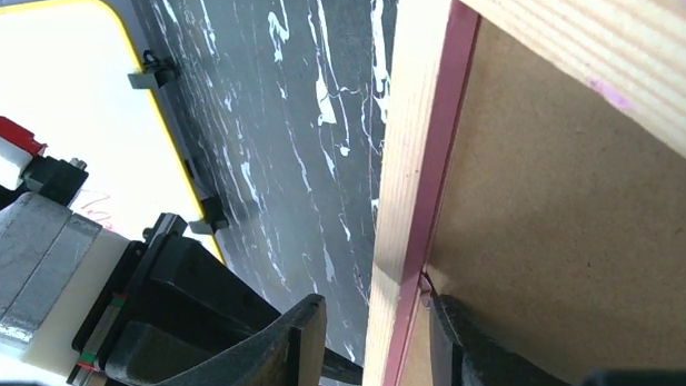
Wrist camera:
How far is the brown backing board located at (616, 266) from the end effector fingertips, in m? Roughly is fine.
0.08 m
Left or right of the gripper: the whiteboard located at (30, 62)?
Left
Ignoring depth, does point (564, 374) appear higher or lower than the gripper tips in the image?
Lower
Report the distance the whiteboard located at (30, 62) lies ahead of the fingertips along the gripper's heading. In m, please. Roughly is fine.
0.31 m
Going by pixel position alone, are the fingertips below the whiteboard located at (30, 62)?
Yes
